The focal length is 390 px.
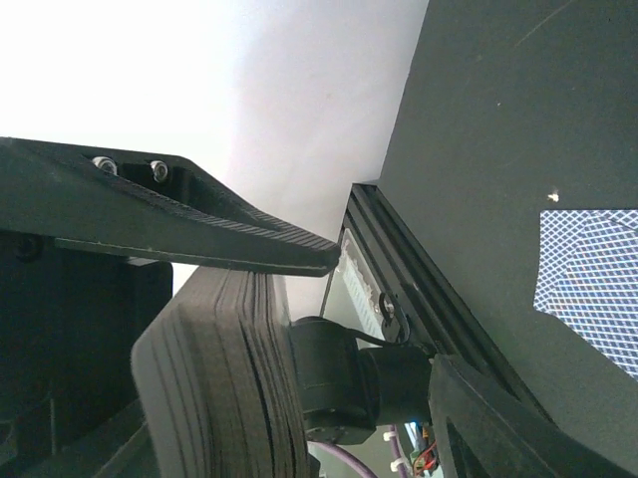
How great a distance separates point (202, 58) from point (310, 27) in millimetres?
129

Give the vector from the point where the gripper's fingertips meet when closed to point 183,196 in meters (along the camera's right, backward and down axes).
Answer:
(-0.046, -0.034, -0.048)

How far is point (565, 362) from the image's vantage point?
0.726ft

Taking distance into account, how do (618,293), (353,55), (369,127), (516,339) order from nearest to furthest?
(618,293)
(516,339)
(353,55)
(369,127)

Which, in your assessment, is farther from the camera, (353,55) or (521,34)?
(353,55)

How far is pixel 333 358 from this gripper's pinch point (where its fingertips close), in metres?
0.203

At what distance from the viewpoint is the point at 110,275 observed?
12.4 cm

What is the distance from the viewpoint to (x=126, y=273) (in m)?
0.130

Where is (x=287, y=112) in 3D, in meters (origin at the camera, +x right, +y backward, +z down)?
(-0.035, -0.500, -0.164)

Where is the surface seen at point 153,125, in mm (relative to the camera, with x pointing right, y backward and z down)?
(-200, -478, -141)

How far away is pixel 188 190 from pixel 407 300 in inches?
11.48

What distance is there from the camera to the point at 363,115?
52.1 centimetres

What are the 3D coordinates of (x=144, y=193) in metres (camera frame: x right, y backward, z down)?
(-0.039, -0.089, -0.011)

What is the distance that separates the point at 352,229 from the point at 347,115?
160 millimetres

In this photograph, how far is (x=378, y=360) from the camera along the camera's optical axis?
1.011ft

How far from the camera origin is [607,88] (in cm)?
20.5

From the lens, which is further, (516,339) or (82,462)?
(516,339)

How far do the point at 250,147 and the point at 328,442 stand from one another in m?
0.368

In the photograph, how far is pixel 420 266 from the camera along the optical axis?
0.382 meters

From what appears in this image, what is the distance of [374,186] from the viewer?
546 mm

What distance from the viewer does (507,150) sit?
0.901ft

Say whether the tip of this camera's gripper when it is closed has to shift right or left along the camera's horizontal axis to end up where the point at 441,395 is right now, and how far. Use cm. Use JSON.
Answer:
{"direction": "right", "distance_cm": 2.6}

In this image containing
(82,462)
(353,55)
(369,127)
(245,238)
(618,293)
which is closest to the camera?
(82,462)

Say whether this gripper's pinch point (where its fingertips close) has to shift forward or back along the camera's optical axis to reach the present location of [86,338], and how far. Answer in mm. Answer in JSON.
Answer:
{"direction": "forward", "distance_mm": 20}

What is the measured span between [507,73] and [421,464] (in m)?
0.317

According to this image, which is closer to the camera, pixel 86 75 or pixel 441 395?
pixel 441 395

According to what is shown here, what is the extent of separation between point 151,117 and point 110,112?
4.6cm
